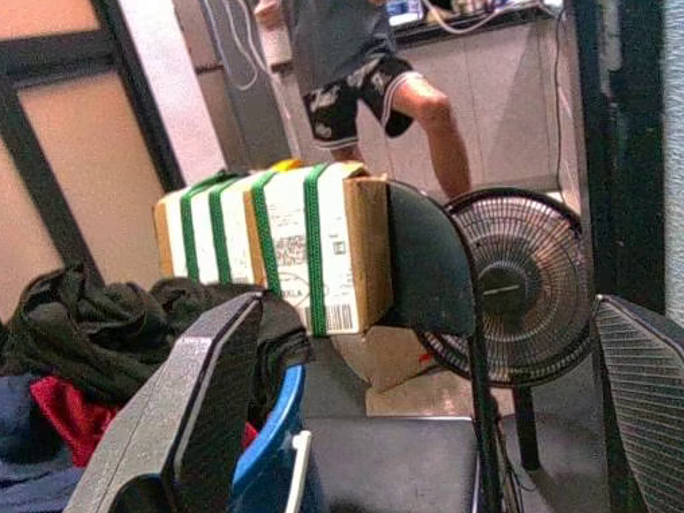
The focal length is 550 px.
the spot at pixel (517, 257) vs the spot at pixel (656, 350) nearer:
spot at pixel (656, 350)
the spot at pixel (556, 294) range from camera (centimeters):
84
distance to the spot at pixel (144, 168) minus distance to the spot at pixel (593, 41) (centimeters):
97
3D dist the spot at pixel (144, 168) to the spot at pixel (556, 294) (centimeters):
92
